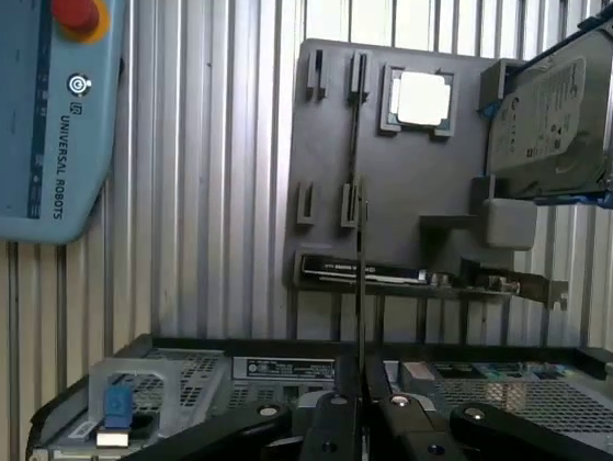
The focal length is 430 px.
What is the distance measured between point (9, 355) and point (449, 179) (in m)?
0.412

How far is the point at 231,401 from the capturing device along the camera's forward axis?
331 mm

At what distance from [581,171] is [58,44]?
0.375m

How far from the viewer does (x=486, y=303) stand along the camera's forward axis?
0.392 m

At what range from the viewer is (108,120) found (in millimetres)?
339

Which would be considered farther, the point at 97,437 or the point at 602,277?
the point at 602,277

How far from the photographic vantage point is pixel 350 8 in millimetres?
386

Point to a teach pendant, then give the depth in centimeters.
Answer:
(37, 111), 33.7 centimeters

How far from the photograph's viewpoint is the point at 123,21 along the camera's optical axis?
0.378 meters

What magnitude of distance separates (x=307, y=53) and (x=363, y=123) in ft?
0.252

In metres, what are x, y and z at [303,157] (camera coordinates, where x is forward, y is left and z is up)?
(0.377, 0.003, 0.063)

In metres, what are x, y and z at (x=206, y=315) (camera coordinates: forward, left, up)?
(0.380, 0.087, -0.075)

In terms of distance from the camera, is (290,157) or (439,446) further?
(290,157)

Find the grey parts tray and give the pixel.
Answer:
[410, 199]

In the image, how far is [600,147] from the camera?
0.241 metres

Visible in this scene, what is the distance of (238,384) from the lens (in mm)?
358

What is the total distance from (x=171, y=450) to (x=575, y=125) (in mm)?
285

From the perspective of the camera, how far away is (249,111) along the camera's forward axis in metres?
0.384
